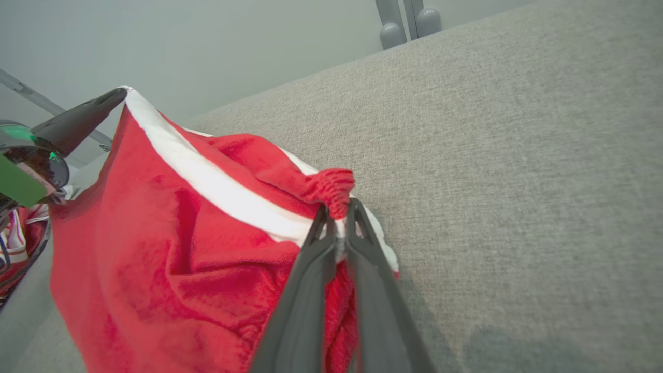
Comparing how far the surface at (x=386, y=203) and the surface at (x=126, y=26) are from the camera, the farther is the surface at (x=126, y=26).
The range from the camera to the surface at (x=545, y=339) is 7.9 centimeters.
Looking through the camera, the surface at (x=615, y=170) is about 9.6 centimeters away.
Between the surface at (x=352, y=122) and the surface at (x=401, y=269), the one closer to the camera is the surface at (x=401, y=269).
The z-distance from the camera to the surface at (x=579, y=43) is 13.6 centimeters.
